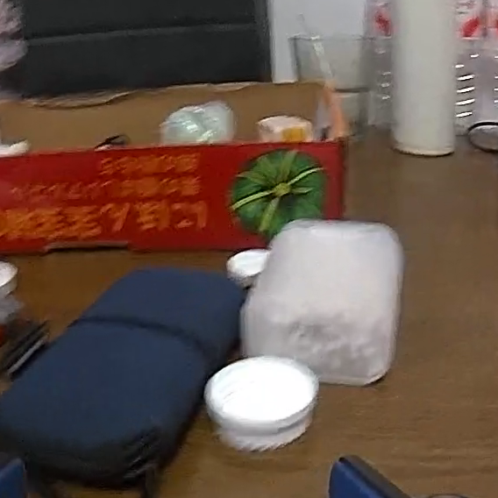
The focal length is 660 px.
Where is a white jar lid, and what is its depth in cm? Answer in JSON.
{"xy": [260, 403], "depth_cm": 24.1}
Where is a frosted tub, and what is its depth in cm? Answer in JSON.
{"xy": [324, 298], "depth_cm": 26.8}
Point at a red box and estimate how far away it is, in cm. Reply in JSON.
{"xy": [110, 206], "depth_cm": 39.9}
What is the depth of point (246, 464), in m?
0.236
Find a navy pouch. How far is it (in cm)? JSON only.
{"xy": [118, 373], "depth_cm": 24.3}
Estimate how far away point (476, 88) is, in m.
0.628
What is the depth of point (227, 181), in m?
0.381
